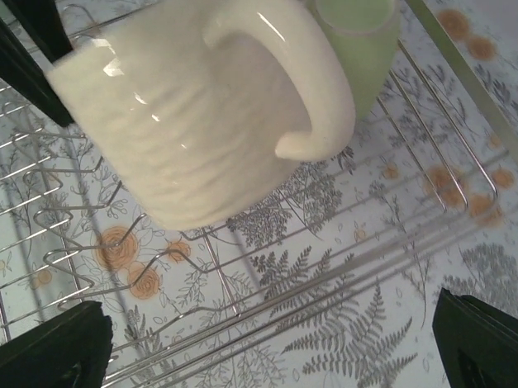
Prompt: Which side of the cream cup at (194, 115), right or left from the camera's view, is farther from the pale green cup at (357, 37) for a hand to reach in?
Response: Left.

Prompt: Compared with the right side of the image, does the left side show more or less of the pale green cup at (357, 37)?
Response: Less.

